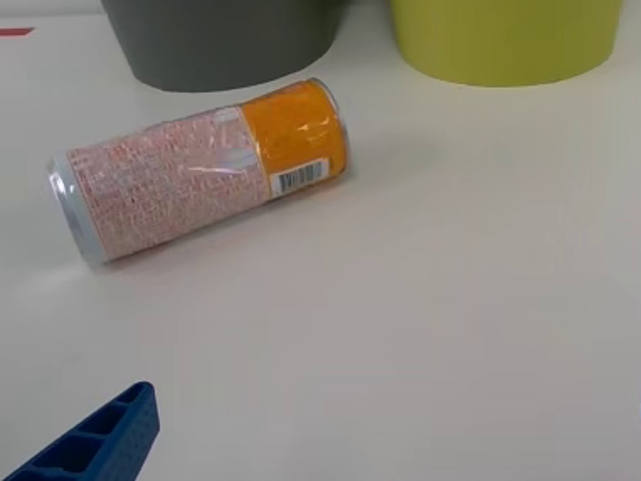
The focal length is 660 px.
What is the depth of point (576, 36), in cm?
41.8
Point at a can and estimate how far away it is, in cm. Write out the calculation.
Position in the image: (169, 180)
Opposite edges: (64, 214), (342, 121)
Size in the image = √((342 − 64)² + (214 − 121)²) = 293 px
Actual size ≈ 13.1 cm
Distance = focal length × actual size ÷ size in the image = 660 × 13.1 ÷ 293 = 29.5 cm
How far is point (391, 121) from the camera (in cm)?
40.4
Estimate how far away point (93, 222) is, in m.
0.280
